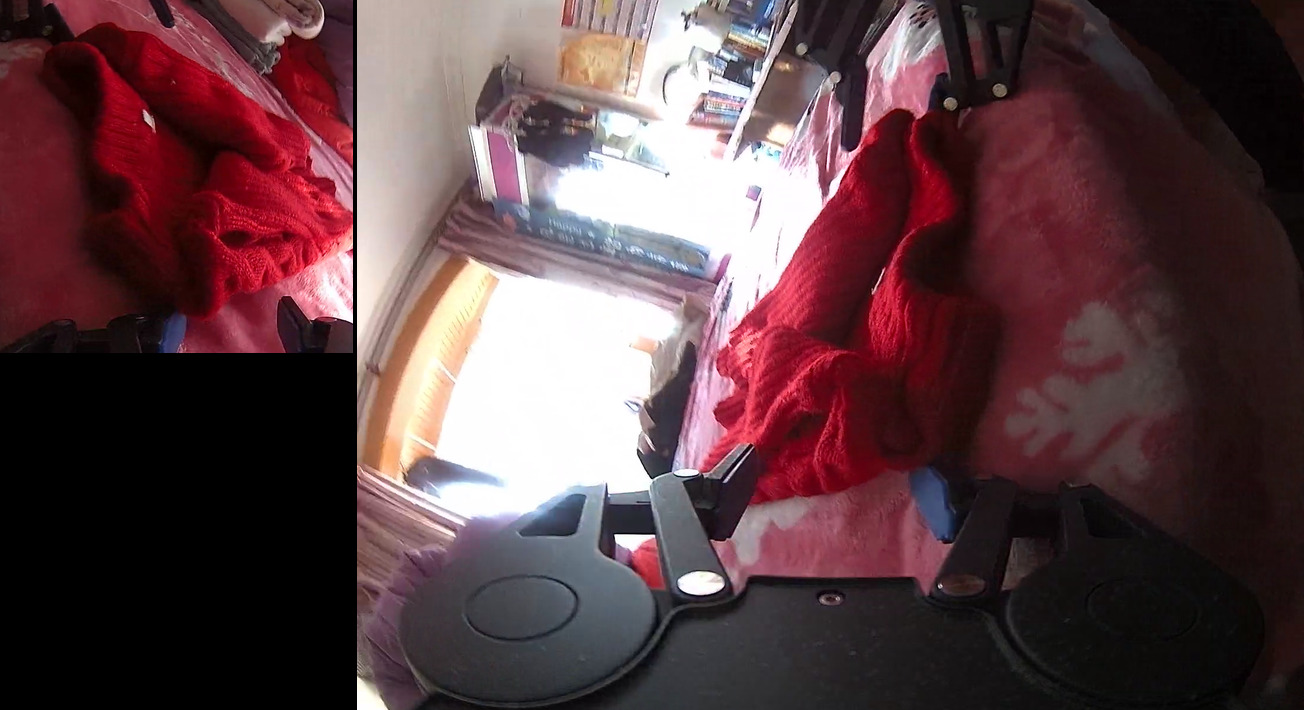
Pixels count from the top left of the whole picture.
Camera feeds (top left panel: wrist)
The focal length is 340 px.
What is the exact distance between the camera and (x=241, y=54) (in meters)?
0.62

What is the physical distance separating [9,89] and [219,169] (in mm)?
133

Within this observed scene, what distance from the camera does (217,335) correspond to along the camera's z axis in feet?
0.52

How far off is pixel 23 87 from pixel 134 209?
91 millimetres

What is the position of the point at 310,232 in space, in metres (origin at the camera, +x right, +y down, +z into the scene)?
(0.100, 0.041, 0.240)

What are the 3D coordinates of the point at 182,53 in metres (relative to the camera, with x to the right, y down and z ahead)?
(0.004, -0.145, 0.385)

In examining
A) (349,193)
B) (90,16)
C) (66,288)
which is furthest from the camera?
(349,193)

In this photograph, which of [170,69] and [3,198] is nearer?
[3,198]

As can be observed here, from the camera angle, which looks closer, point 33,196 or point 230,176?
point 33,196

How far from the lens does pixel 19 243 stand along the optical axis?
0.11 meters

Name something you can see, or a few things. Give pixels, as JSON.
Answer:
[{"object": "small white tag", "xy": [146, 118]}]

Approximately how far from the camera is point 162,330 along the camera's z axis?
0.09 meters

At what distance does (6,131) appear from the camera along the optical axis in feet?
0.46

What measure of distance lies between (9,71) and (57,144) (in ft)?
0.18

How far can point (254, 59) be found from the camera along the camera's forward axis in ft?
2.06

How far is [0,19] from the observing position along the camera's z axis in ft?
0.60

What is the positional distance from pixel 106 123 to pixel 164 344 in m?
0.11

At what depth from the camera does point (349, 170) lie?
87.9 centimetres
